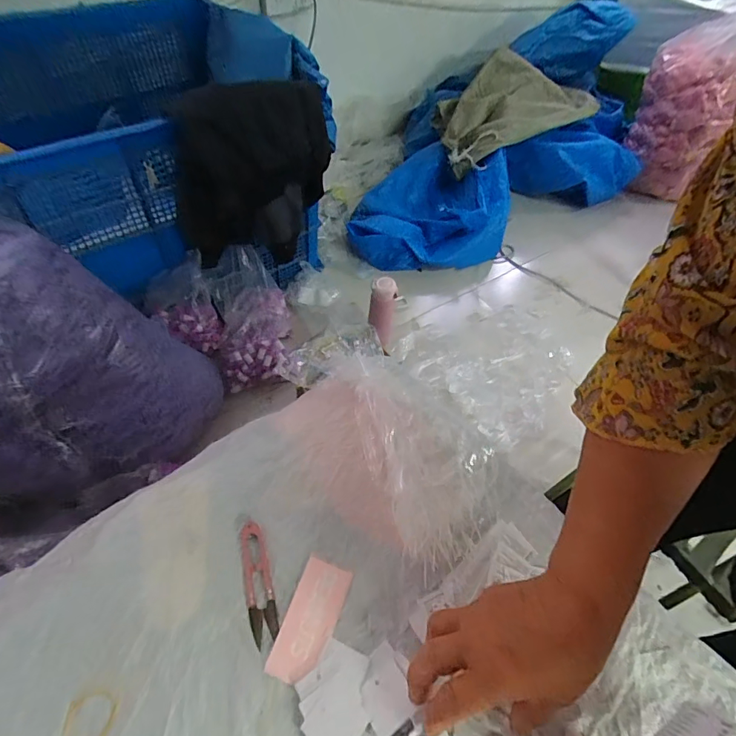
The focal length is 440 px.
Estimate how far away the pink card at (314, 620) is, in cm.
38.7
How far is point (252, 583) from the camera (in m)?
0.393
